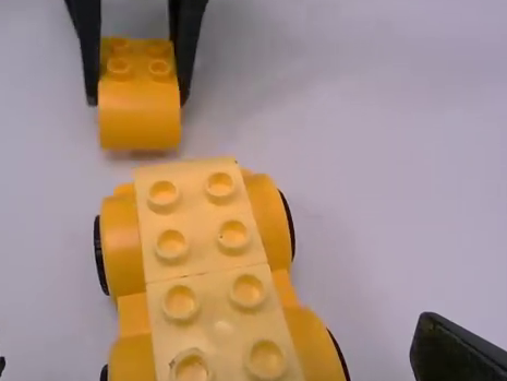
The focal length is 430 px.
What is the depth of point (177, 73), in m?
0.179
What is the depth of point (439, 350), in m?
0.083
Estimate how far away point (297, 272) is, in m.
0.151
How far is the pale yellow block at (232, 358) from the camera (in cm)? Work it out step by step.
Physical size: about 3.1 cm
Endpoints: (156, 370), (294, 350)
Size in the image = sqrt((294 - 156)^2 + (370 - 350)^2) = 139 px
Depth = focal length * physical size / size in the image = 430 * 3.1 / 139 = 9.6 cm
